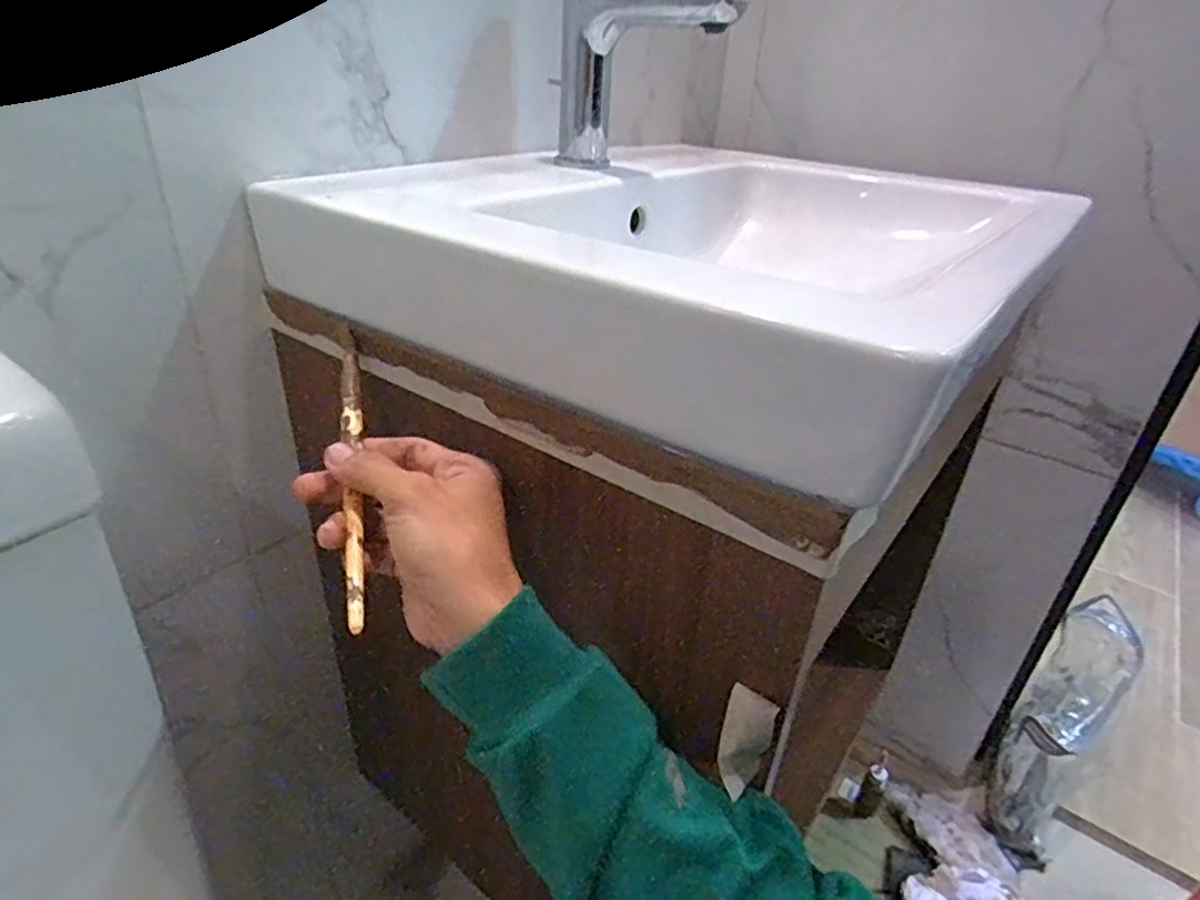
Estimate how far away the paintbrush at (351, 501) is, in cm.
37.3
